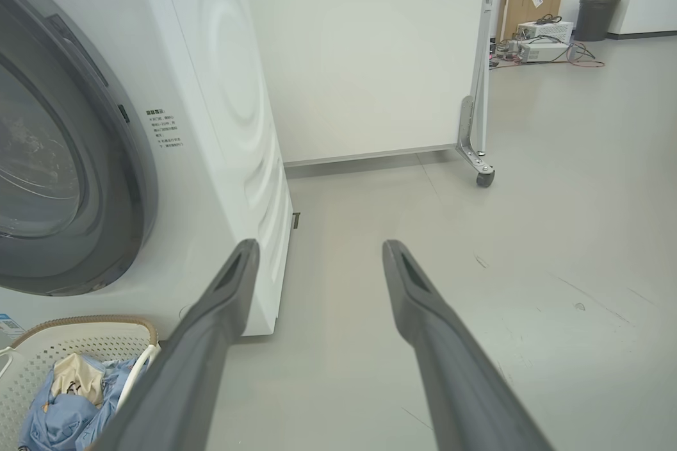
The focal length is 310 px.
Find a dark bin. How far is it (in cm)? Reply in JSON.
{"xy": [597, 8], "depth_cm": 197.4}
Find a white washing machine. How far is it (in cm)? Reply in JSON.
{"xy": [93, 177], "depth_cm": 36.2}
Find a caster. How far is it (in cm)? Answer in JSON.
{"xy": [483, 177], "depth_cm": 88.0}
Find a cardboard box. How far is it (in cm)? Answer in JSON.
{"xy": [521, 13], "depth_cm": 219.7}
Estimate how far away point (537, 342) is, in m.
0.508
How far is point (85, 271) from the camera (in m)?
0.427
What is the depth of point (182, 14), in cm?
34.0
